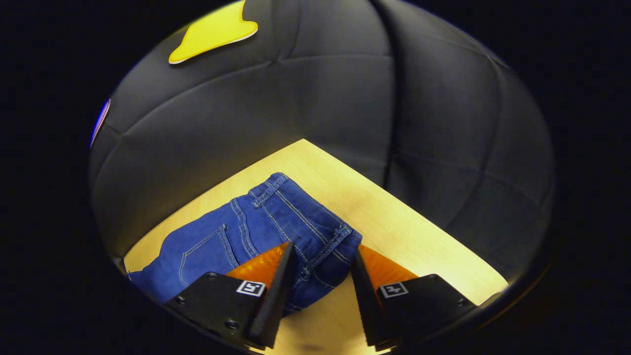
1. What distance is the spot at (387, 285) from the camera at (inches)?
2.3 inches
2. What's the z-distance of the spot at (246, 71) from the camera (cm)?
17.7 centimetres
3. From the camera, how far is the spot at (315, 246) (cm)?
14.3 centimetres
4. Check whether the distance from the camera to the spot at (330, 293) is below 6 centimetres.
no
